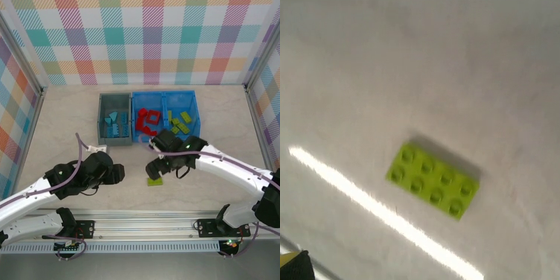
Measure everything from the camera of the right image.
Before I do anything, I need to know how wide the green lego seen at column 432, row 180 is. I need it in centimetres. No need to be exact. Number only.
3
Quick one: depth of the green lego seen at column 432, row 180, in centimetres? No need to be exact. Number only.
21
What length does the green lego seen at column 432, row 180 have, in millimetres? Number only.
63
